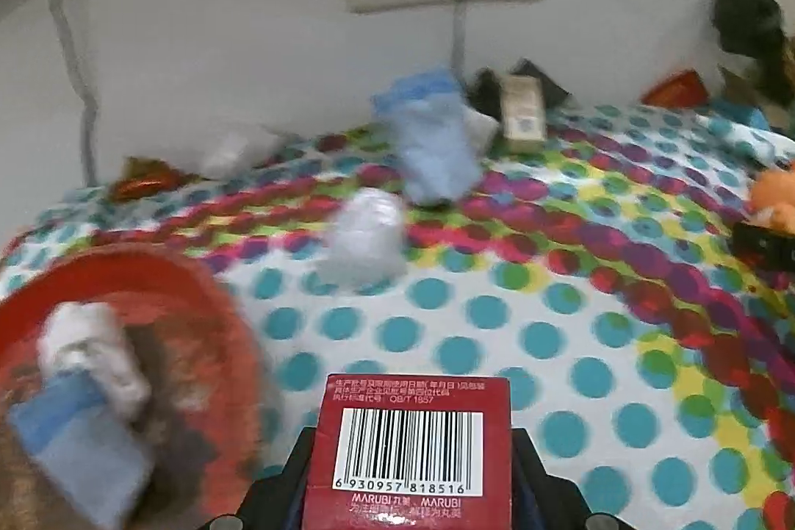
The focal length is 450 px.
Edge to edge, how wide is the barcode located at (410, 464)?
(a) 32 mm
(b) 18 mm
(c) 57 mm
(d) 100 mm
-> (b) 18 mm
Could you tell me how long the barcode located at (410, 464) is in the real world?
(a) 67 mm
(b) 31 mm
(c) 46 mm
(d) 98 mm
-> (b) 31 mm
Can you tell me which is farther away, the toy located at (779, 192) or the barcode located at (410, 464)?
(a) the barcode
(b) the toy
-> (b) the toy
